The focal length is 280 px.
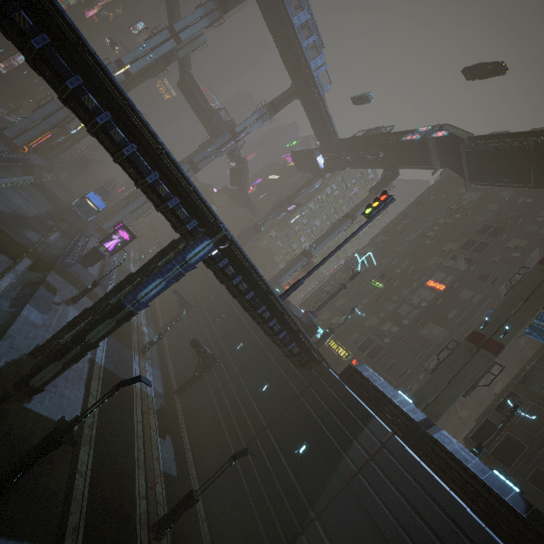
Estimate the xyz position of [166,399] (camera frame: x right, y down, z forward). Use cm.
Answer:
(-906, 1095, 2411)

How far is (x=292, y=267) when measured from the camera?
132 feet

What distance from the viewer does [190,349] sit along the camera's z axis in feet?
101

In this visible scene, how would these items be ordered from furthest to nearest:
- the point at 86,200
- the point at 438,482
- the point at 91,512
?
the point at 86,200, the point at 438,482, the point at 91,512

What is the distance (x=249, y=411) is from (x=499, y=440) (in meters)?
18.4

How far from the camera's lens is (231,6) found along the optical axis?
42.0 metres

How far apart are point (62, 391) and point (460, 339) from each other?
115 feet

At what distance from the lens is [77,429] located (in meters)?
14.1

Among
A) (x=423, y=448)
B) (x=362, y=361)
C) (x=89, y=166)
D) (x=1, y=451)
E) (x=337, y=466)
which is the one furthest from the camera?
(x=89, y=166)

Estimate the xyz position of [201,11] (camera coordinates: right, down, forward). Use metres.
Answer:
(-10.32, -38.15, 40.61)

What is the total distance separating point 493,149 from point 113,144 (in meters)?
32.8

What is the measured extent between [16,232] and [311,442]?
3041 cm

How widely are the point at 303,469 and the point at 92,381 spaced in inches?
554

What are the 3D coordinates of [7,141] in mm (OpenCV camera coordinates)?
(-34776, -17159, 36677)

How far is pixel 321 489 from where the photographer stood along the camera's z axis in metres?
15.5

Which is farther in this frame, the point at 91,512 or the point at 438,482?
the point at 438,482

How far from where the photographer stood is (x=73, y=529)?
10676 mm

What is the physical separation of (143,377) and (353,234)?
46.9 feet

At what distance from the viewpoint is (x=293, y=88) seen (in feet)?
164

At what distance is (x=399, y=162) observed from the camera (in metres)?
41.3

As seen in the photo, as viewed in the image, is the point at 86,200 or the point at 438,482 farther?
the point at 86,200

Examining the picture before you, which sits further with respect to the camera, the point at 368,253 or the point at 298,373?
the point at 368,253

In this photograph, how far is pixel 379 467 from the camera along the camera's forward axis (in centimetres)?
1482
